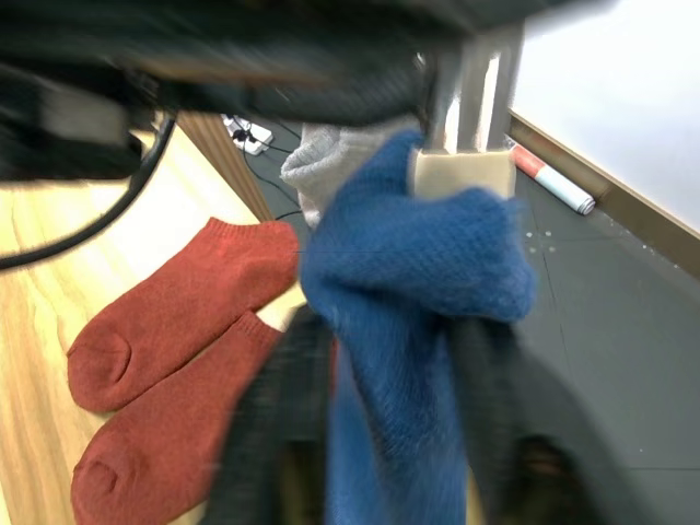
**Along the viewing direction, how far away is the spot at <281, 312>? No need to be exact.**
12 in

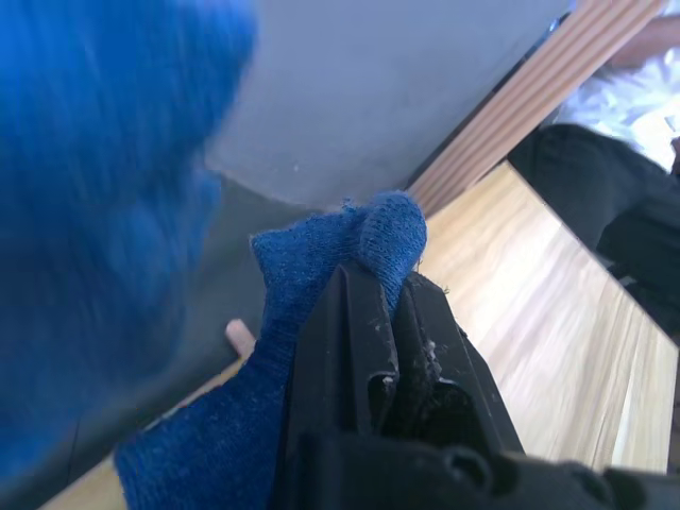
**Along the viewing direction, how far away is the spot at <309, 264>? No need to be exact.**
4 in

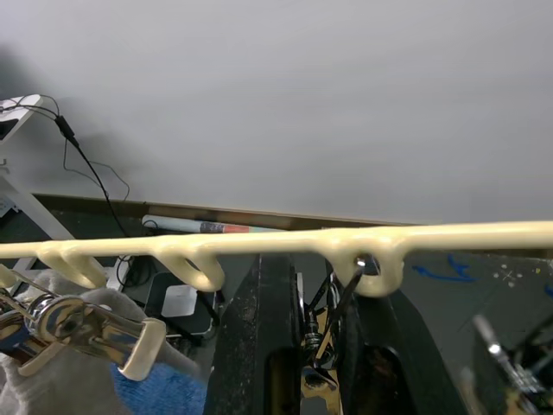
**Along the viewing direction, how far away is the spot at <384, 298>? No need to be exact.**
3 in

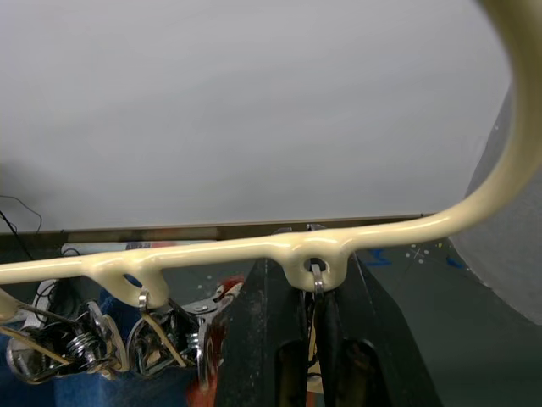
**Along the viewing direction, how far away is the spot at <281, 256>? No need to be exact.**
3 in

